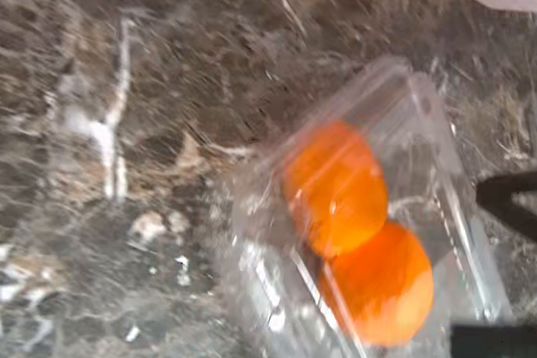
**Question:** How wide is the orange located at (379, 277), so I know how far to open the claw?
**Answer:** 2.1 inches

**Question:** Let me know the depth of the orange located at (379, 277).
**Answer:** 9.9 inches

